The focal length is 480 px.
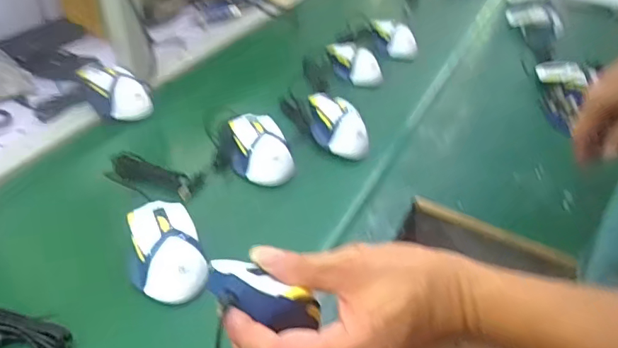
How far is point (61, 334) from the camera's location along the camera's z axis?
0.427m

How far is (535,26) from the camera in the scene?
1161 millimetres

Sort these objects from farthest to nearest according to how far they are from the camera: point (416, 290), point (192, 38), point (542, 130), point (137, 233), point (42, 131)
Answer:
point (192, 38) → point (542, 130) → point (42, 131) → point (137, 233) → point (416, 290)

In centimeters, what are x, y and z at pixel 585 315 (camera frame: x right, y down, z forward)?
(14.6, 7.4, 25.1)

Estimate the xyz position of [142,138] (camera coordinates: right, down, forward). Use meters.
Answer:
(-0.252, -0.054, 0.727)

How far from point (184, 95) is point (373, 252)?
582 millimetres

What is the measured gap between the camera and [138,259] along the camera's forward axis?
19.31 inches

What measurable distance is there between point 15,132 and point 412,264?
2.135 feet

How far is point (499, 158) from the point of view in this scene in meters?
0.757

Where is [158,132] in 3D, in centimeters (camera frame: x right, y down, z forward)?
(-23.2, -6.4, 73.8)

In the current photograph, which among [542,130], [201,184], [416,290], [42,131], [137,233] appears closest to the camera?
[416,290]

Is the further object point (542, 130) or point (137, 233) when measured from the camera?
point (542, 130)

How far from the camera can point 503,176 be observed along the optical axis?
2.366 ft

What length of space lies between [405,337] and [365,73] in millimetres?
694

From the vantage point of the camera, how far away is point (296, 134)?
0.734 metres

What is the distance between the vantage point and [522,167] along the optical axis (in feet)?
2.347

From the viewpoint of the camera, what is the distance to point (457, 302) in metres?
0.275

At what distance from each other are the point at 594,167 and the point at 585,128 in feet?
0.165

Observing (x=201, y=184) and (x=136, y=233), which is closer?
(x=136, y=233)

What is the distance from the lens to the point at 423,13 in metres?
1.533

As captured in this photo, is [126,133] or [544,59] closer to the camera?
[126,133]

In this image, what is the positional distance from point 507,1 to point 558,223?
104.9 centimetres

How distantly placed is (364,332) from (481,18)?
1.494 m
